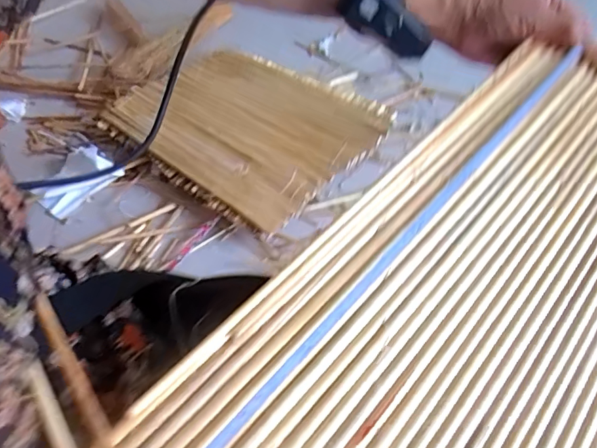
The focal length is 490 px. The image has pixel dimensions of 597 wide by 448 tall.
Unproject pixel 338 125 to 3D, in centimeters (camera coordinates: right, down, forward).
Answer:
(8.2, -20.3, 99.4)

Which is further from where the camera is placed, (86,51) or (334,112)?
(86,51)

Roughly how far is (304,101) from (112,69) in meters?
0.469

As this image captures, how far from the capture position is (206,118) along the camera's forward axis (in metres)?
1.006

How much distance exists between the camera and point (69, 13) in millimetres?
1277

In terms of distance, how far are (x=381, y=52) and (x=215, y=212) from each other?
0.611 m

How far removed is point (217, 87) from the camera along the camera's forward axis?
107.0 centimetres

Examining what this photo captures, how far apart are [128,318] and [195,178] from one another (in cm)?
60.1

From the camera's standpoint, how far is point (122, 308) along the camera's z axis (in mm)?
325

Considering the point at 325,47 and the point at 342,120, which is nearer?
the point at 342,120

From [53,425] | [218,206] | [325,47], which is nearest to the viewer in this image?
[53,425]

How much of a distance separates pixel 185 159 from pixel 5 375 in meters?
0.763

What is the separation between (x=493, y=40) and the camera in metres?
0.400

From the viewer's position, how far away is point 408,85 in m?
1.105

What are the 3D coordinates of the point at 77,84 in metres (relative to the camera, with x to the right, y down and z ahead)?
(-0.517, -0.328, 1.174)

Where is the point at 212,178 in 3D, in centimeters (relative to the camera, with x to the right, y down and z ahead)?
(-15.8, -8.3, 90.4)

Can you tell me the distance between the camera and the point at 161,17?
122.6 cm

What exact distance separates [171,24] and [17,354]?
1.178 m

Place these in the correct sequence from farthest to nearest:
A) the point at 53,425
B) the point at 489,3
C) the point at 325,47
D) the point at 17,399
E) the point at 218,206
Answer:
the point at 325,47 → the point at 218,206 → the point at 489,3 → the point at 53,425 → the point at 17,399

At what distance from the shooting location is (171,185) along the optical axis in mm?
926

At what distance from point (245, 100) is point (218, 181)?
245 mm

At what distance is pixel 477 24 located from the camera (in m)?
0.389

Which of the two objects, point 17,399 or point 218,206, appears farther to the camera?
point 218,206
